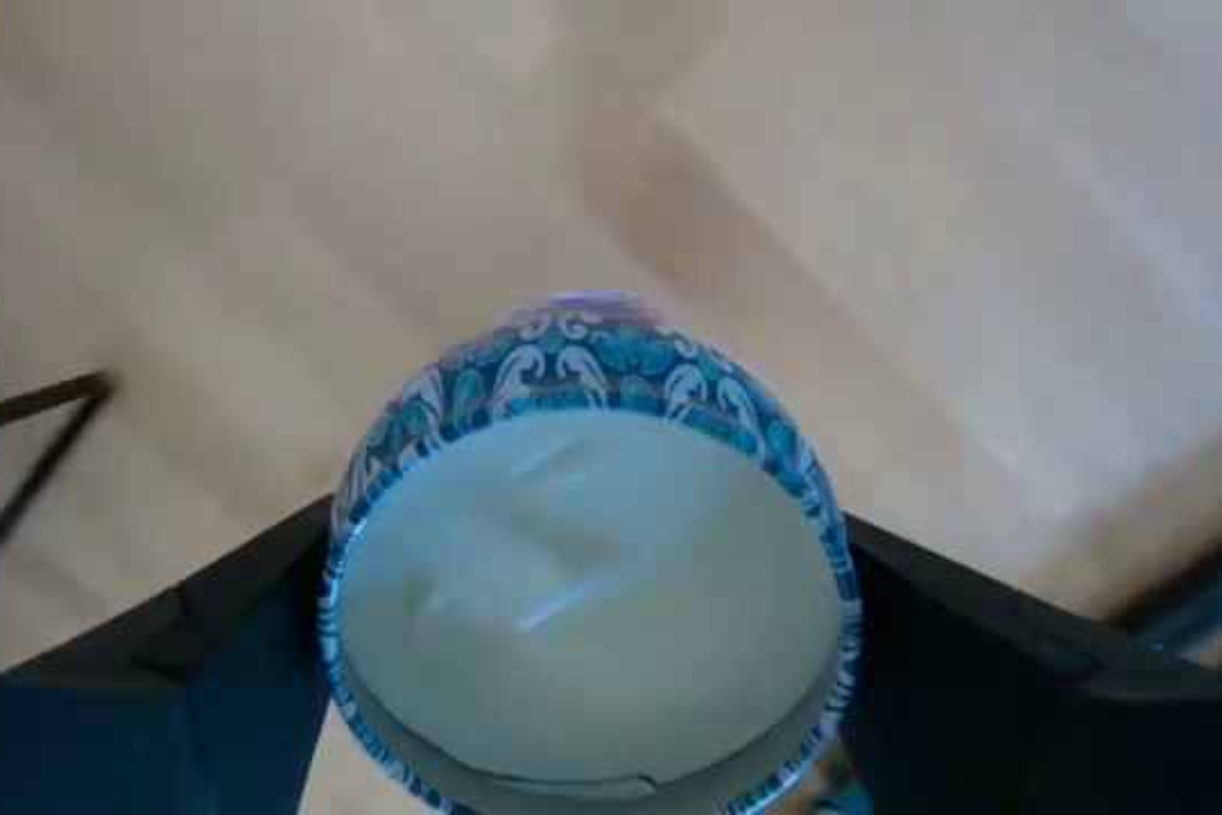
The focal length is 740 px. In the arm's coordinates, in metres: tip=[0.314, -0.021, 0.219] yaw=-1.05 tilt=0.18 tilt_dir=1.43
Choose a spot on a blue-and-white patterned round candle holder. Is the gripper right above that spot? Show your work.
Blue-and-white patterned round candle holder: at (589, 601)
Spot straight below the gripper: (578, 530)
Gap right in the picture: about 0.002 m
Gap up in the picture: about 0.001 m
Picture right, in the arm's axes = (cos(yaw), sin(yaw)) = (cos(-1.05), sin(-1.05)) = (0.498, -0.867)
Picture up, in the arm's axes = (-sin(yaw), cos(yaw)) = (0.867, 0.498)
Move = gap right * picture right + gap up * picture up = 0.002 * (0.498, -0.867) + 0.001 * (0.867, 0.498) = (0.002, -0.001) m
Target = tip + move = (0.314, -0.021) + (0.002, -0.001) = (0.316, -0.022) m
Distance to move = sqrt(0.002^2 + (-0.001)^2) = 0.002 m
Lined up (within 0.02 m)? 0.002 < 0.02, so yes
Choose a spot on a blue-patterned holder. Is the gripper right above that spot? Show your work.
Blue-patterned holder: at (584, 354)
Spot straight below the gripper: (578, 530)
Gap right in the picture: about 0.001 m
Gap up in the picture: about 0.032 m
Picture right, in the arm's axes = (cos(yaw), sin(yaw)) = (cos(-1.05), sin(-1.05)) = (0.498, -0.867)
Picture up, in the arm's axes = (-sin(yaw), cos(yaw)) = (0.867, 0.498)
Move = gap right * picture right + gap up * picture up = 0.001 * (0.498, -0.867) + 0.032 * (0.867, 0.498) = (0.028, 0.015) m
Target = tip + move = (0.314, -0.021) + (0.028, 0.015) = (0.342, -0.006) m
Distance to move = sqrt(0.028^2 + 0.015^2) = 0.032 m
Lined up (within 0.02 m)? 0.032 >= 0.02, so no
